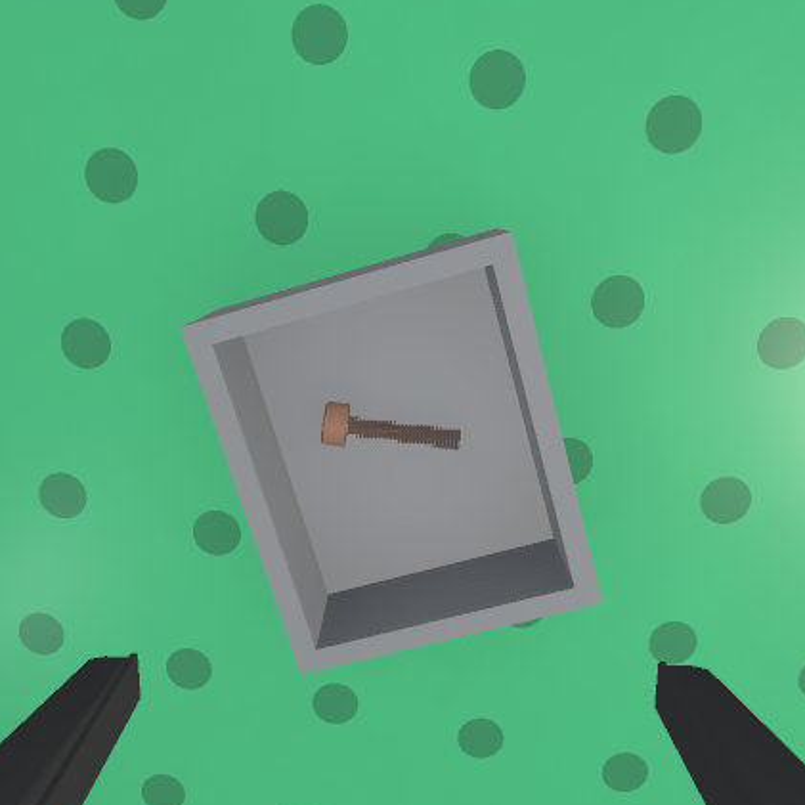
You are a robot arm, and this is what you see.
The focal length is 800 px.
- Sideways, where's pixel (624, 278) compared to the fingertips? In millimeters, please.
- right by 58mm
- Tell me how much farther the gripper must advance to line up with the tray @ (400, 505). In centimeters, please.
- approx. 11.1cm
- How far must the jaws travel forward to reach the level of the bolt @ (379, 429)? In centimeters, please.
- approx. 10.3cm
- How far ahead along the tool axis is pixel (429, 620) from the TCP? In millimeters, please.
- approx. 82mm
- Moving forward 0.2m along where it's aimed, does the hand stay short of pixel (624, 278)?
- nope
